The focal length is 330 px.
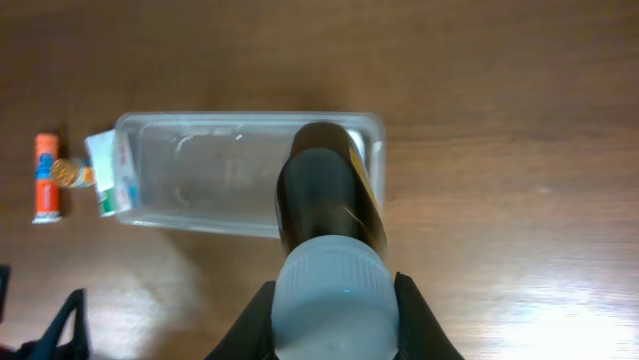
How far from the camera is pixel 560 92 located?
380mm

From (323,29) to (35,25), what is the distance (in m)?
0.495

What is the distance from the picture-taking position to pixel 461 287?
0.405 m

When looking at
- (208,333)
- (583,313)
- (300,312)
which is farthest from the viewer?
(208,333)

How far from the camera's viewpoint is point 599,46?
37.1 centimetres

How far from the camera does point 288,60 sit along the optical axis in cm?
44.9

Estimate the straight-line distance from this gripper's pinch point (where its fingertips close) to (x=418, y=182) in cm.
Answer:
34.6

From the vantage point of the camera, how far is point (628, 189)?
0.366m

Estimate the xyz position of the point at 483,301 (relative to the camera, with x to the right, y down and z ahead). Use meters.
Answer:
(0.208, 0.152, 0.400)

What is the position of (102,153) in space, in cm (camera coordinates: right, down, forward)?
(-31.8, -3.7, 47.7)

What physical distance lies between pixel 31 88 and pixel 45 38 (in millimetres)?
87

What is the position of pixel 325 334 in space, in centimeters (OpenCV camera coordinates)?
(0.2, 3.3, 6.9)

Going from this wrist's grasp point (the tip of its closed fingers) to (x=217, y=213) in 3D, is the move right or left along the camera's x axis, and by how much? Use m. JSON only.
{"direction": "left", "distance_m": 0.145}

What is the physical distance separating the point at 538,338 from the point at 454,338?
9.6 centimetres

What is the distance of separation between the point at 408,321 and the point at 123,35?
0.600 m

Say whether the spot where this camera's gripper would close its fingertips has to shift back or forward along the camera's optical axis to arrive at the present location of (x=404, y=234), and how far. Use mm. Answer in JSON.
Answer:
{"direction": "forward", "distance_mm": 324}

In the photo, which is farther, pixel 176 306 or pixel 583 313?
pixel 176 306

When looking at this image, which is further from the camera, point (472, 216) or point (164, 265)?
point (164, 265)

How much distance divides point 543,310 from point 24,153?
81.3cm

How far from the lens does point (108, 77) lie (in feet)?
1.676

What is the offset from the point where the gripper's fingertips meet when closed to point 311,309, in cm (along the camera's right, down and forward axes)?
(-0.1, -0.7, -2.5)

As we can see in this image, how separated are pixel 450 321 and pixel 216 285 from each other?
12.82 inches

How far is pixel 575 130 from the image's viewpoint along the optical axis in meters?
0.377

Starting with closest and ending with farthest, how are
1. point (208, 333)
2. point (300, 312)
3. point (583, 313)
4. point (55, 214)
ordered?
point (300, 312) → point (583, 313) → point (208, 333) → point (55, 214)

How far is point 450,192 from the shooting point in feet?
1.332

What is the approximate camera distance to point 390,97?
16.55 inches
